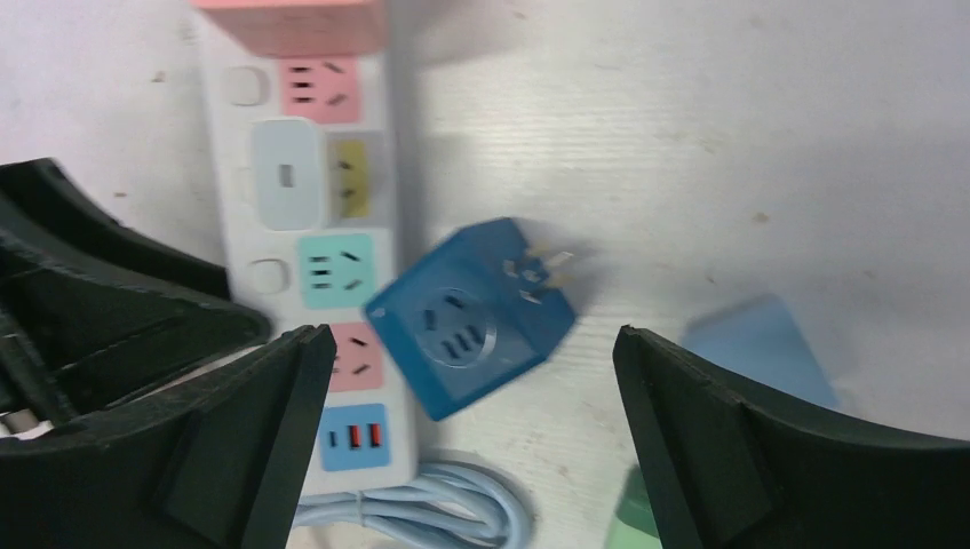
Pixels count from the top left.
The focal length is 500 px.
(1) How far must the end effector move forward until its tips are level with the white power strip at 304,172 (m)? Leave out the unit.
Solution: 0.065
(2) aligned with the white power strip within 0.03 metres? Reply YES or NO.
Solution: NO
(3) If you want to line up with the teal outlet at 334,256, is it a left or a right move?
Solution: left
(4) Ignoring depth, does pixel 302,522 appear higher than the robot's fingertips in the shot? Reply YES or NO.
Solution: NO
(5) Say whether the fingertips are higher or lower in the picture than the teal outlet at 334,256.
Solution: lower
